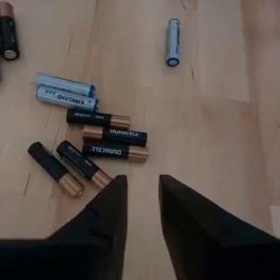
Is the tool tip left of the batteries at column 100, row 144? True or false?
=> false
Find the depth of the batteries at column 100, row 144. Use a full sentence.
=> The picture puts the batteries at column 100, row 144 at a depth of 0.163 metres.
